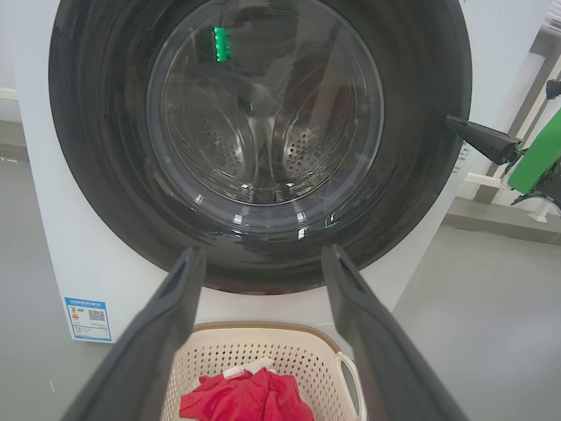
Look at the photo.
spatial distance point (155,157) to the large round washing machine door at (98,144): 7.0 centimeters
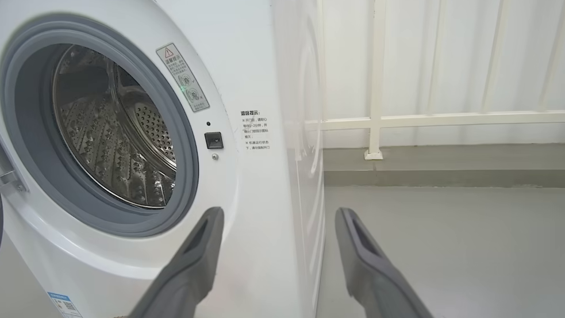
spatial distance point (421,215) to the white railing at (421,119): 43.3 centimeters
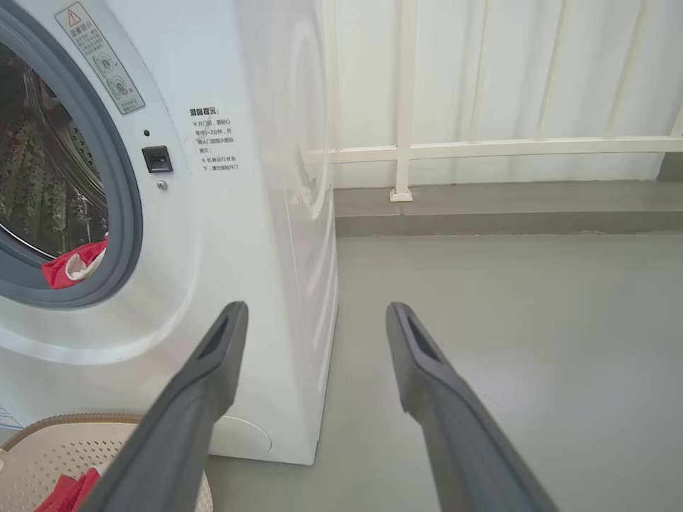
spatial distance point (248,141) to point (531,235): 108.7 centimeters
